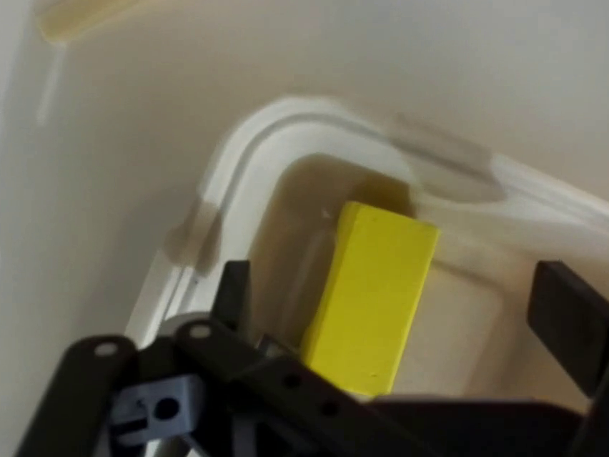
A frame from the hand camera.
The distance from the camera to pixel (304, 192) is 19.4cm.
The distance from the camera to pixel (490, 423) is 9.1cm.
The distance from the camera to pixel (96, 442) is 8.2cm.
